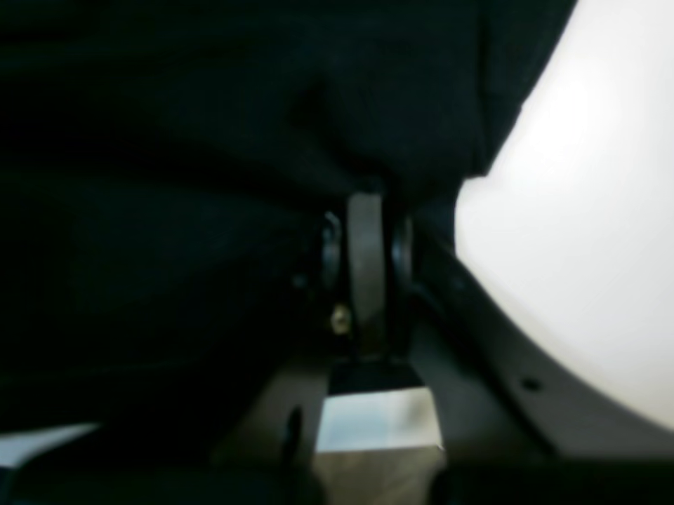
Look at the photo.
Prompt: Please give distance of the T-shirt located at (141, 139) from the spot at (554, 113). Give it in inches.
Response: About 4.9 in.

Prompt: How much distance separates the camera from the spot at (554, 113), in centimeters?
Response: About 11.5 cm.

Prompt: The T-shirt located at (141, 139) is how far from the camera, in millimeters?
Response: About 118 mm.

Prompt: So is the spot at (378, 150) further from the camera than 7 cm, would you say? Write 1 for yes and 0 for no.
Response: 1

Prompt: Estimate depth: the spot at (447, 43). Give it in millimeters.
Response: About 102 mm.

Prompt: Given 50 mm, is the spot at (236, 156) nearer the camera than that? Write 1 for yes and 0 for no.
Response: 0

